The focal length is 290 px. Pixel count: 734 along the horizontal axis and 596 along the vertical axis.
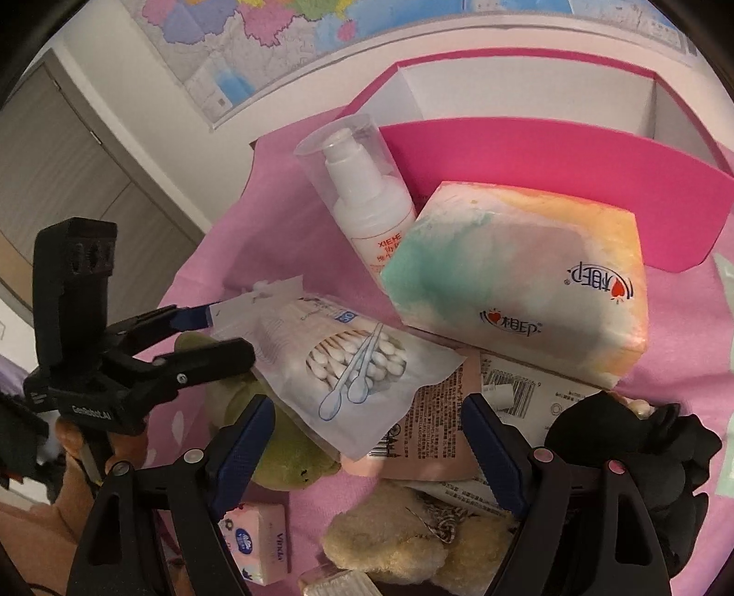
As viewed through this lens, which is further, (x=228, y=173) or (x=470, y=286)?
(x=228, y=173)

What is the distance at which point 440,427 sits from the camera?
0.115 meters

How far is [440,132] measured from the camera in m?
0.135

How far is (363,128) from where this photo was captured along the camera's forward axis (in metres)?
0.123

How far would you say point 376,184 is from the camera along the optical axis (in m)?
0.136

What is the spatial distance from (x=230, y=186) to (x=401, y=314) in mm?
893

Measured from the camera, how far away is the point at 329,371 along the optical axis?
134 mm

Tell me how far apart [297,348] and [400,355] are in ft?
0.182

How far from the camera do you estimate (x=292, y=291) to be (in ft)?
0.742

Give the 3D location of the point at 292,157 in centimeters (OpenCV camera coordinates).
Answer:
(-13.2, -25.2, 45.6)

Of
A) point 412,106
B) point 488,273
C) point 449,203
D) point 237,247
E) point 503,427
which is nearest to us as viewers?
point 503,427

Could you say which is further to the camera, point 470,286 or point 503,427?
point 470,286

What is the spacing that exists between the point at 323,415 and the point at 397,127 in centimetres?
15.7

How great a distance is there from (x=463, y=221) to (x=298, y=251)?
0.621 ft

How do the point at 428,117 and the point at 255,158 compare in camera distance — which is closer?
the point at 428,117

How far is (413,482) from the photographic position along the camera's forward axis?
4.26 inches

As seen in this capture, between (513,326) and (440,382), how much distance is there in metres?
0.045

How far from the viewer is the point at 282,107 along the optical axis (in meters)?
0.431

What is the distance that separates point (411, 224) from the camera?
151mm

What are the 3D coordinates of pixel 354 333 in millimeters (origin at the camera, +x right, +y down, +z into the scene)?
(-7, 19, 158)

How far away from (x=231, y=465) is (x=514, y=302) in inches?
4.46

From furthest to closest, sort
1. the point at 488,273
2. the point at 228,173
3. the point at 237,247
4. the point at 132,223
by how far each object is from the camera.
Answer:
the point at 132,223 > the point at 228,173 > the point at 237,247 > the point at 488,273

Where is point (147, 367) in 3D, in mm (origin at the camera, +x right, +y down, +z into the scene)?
(-117, 34, 117)
